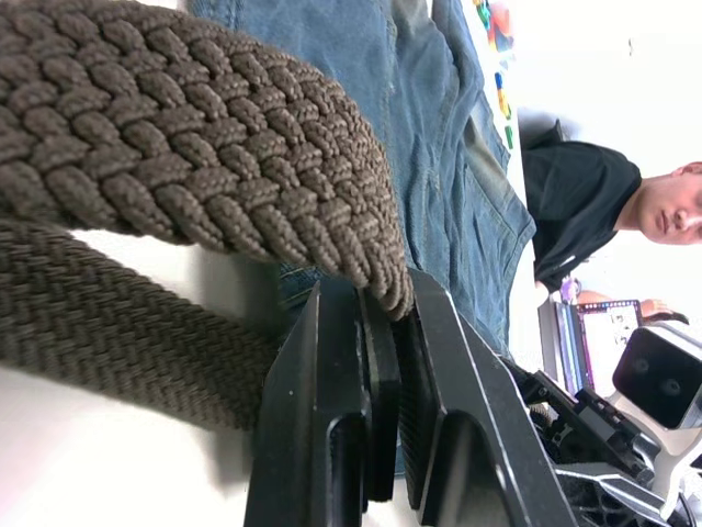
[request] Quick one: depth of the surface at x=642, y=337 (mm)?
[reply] Looking through the camera, the surface at x=642, y=337 is about 224 mm away.
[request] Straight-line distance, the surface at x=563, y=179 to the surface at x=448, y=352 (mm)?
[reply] distance from the surface at x=563, y=179 to the surface at x=448, y=352 is roughly 995 mm
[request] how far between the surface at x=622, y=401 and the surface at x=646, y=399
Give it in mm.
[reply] Taking depth into account, the surface at x=622, y=401 and the surface at x=646, y=399 are 12 mm apart.
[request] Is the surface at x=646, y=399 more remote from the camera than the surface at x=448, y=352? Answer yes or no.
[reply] yes
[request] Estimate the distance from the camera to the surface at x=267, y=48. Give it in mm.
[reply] From the lens, the surface at x=267, y=48 is about 64 mm away.
